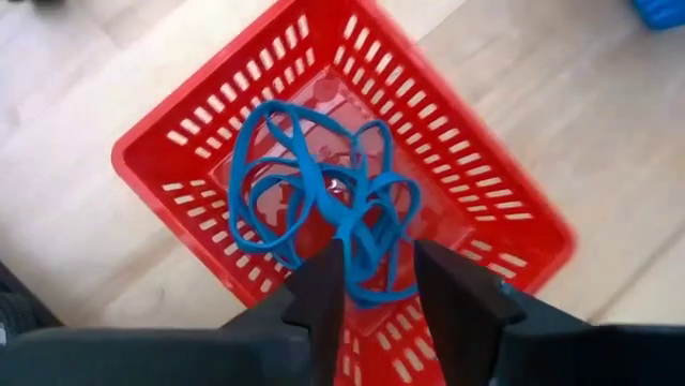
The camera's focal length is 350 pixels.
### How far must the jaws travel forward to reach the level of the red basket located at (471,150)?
The red basket located at (471,150): 49 millimeters.

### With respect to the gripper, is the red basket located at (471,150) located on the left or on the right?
It's right for the red basket located at (471,150).

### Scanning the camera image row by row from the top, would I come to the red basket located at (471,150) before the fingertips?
Yes.

